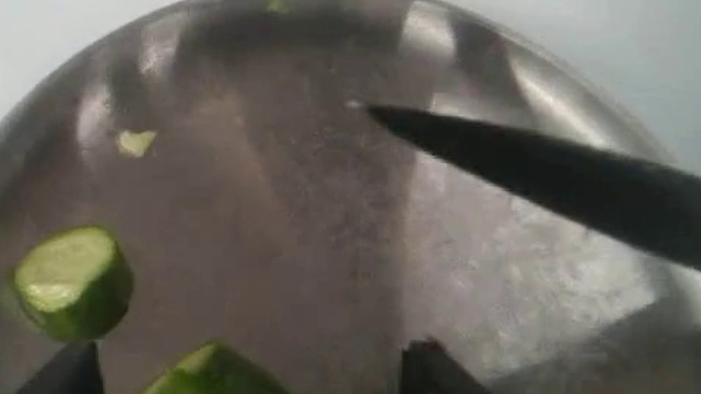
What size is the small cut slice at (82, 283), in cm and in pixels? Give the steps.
True size ≈ 2.7 cm
Endpoints: (25, 312), (127, 261)
Size in pixels = √((127 − 25)² + (312 − 261)²) = 114 px
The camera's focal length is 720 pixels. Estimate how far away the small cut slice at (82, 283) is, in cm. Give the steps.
Depth = focal length × true size / size in pixels = 720 × 2.7 / 114 = 17.1 cm
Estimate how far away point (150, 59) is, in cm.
20.9
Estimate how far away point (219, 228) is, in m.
0.201
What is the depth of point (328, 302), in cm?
20.2
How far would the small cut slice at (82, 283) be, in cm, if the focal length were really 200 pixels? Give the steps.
Depth = focal length × true size / size in pixels = 200 × 2.7 / 114 = 4.7 cm
